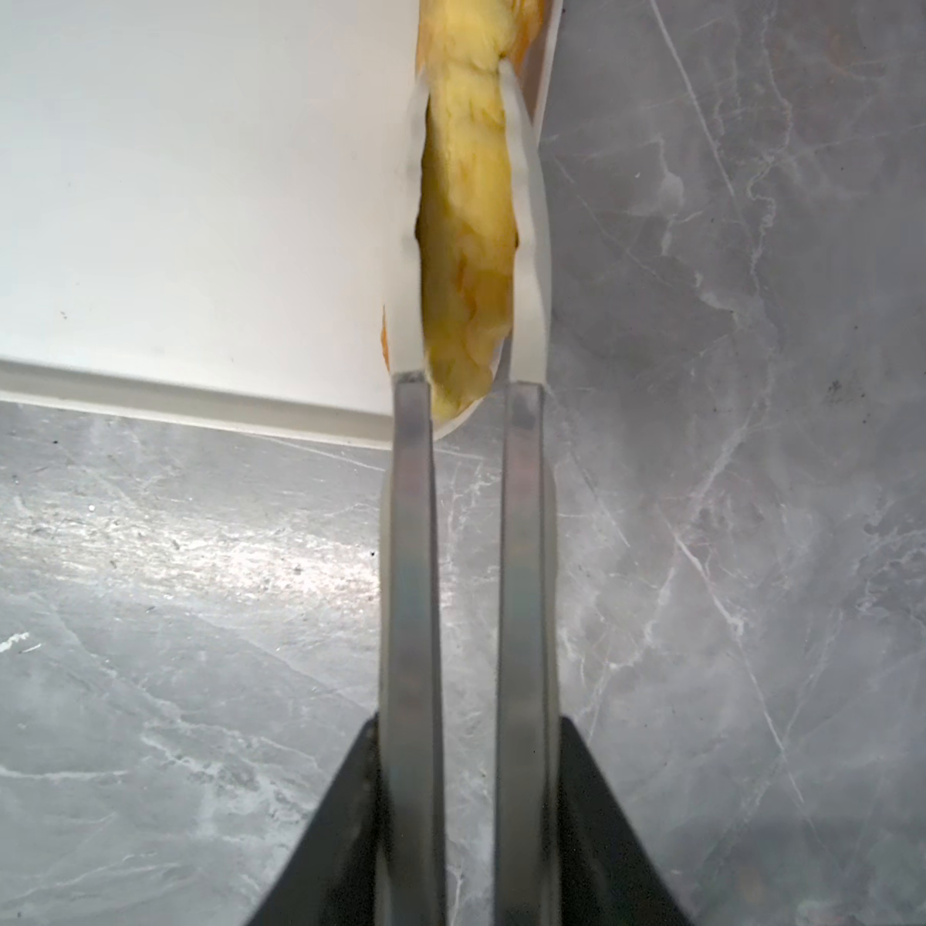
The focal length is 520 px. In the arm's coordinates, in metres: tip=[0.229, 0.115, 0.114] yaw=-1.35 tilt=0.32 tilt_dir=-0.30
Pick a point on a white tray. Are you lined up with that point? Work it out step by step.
White tray: pixel (32, 201)
Where the gripper would land: (459, 743)
Error right in the image ≈ -0.108 m
Error up in the image ≈ 0.104 m
Image right, in the arm's axes = (cos(yaw), sin(yaw)) = (cos(-1.35), sin(-1.35)) = (0.219, -0.976)
Image up, in the arm's axes = (-sin(yaw), cos(yaw)) = (0.976, 0.219)
Move = error right · image right + error up · image up = -0.108 · (0.219, -0.976) + 0.104 · (0.976, 0.219) = (0.078, 0.128) m
New position = tip + move = (0.229, 0.115) + (0.078, 0.128) = (0.307, 0.243) m
Length of the move = √(0.078² + 0.128²) = 0.150 m
Lined up (within 0.02 m)? 0.150 ≥ 0.02, so no
